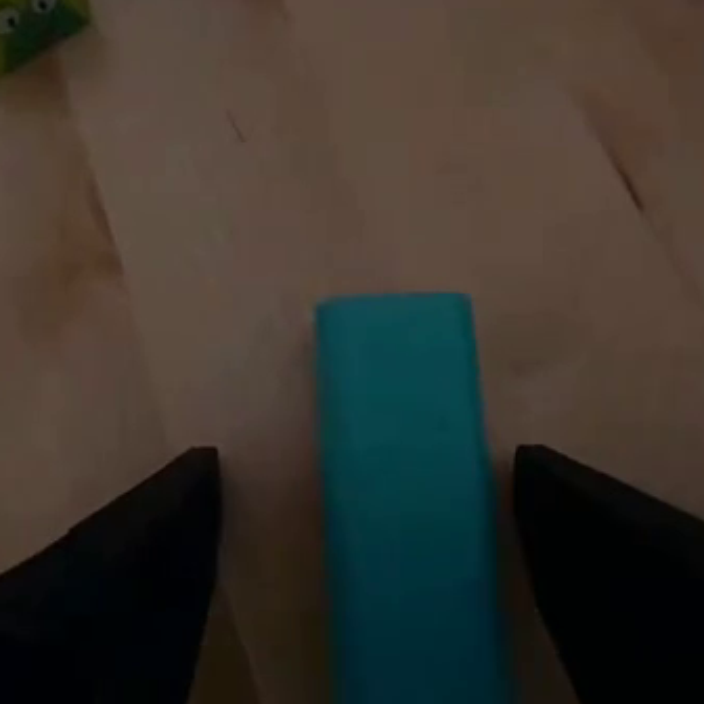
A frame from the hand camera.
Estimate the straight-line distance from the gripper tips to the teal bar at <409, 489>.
23 millimeters.

